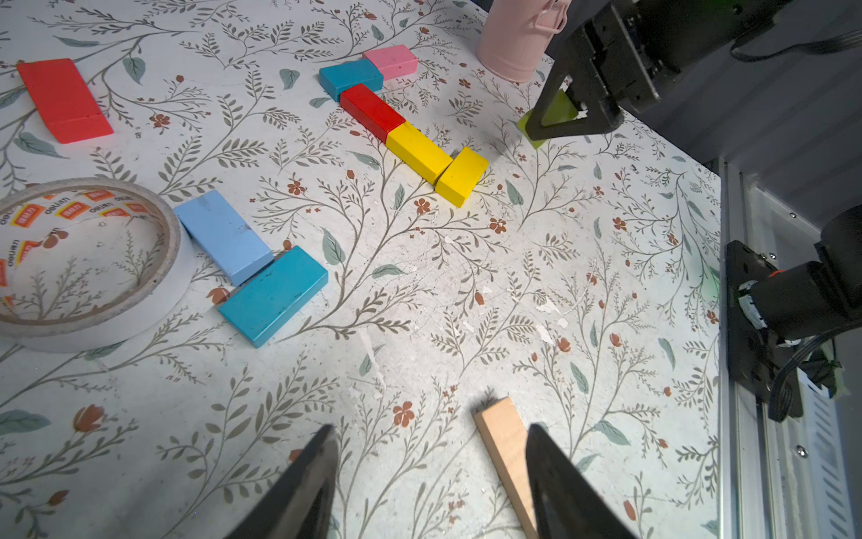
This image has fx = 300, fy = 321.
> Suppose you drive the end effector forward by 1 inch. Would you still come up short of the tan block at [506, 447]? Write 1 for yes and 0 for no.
1
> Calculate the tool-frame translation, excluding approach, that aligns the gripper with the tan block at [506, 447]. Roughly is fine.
Shift 5 centimetres right and 9 centimetres down.
